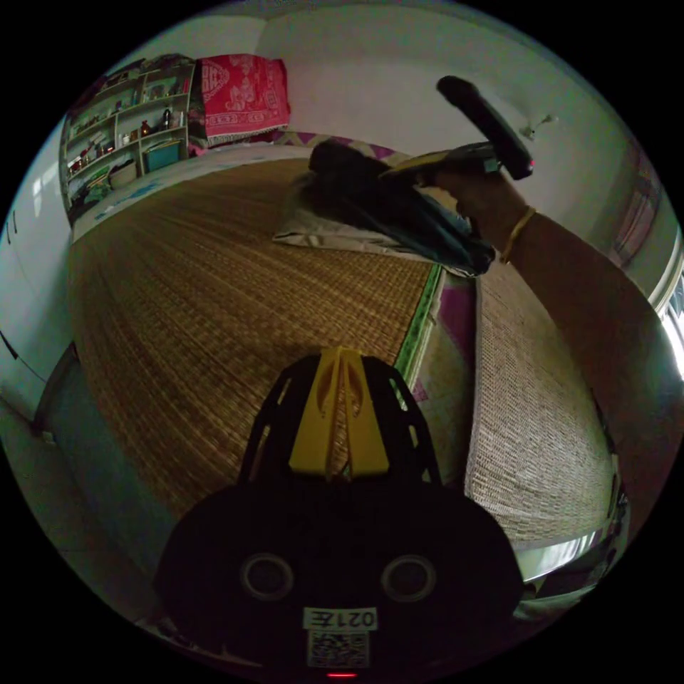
For this photo, is the spot at (423, 350) or the spot at (273, 234) closer to the camera?
The spot at (423, 350)
Kindly provide the distance between the spot at (423, 350) and the spot at (273, 234). Round it. Don't use digits.
Thirty-nine centimetres
